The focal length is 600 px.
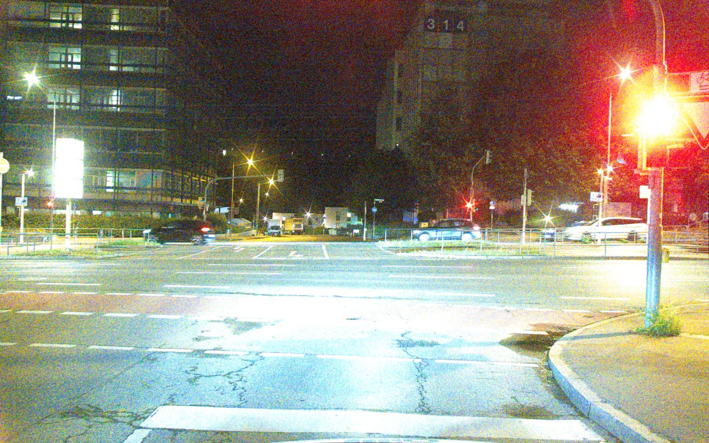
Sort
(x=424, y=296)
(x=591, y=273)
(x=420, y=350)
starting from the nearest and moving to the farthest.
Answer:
(x=420, y=350) < (x=424, y=296) < (x=591, y=273)

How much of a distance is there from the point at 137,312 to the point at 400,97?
71.6 m

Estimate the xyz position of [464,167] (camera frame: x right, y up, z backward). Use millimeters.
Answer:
(8905, 4137, -51091)

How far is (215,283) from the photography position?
567 inches

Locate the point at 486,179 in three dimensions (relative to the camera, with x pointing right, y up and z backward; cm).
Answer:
(1235, 361, -5846)

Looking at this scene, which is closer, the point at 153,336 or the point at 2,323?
the point at 153,336

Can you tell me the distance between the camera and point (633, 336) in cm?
842

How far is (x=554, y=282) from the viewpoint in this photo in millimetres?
15950

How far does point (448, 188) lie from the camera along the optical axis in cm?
5130

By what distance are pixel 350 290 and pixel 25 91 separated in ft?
194

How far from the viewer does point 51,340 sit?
24.2 feet

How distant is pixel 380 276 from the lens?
1664 centimetres

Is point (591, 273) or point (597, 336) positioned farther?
point (591, 273)

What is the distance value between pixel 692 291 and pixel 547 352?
886 cm

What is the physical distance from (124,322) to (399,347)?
419 cm

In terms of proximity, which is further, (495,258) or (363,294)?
(495,258)

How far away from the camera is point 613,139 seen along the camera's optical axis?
50.1m

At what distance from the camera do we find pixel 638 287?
49.5ft

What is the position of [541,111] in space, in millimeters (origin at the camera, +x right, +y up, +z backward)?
(16093, 8959, -52823)

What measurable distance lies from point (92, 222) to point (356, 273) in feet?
142

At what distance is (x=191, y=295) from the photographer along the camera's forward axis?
1205 cm

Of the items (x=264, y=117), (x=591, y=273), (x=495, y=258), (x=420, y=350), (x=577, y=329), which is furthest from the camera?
(x=264, y=117)

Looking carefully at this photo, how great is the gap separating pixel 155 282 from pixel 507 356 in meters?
9.87
